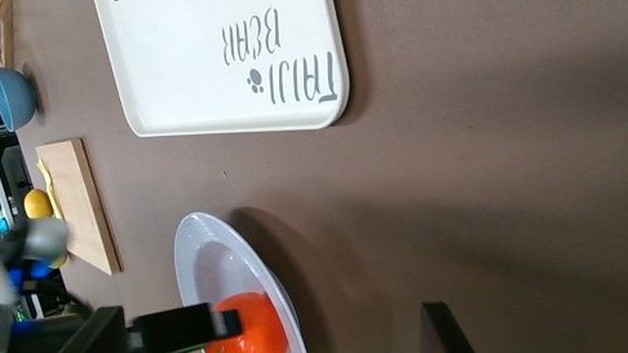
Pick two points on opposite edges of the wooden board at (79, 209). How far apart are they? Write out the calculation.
Actual size ≈ 24.2 cm
Endpoints: (58, 143), (99, 269)
Size in the image = √((99 − 58)² + (269 − 143)²) = 133 px
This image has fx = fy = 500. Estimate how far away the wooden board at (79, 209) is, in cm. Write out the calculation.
Distance from the camera = focal length × actual size ÷ size in the image = 500 × 24.2 ÷ 133 = 91.0 cm
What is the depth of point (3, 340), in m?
0.314
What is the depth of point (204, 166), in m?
0.499
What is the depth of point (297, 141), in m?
0.370
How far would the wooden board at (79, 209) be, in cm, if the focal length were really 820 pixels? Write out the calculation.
Distance from the camera = focal length × actual size ÷ size in the image = 820 × 24.2 ÷ 133 = 149.2 cm
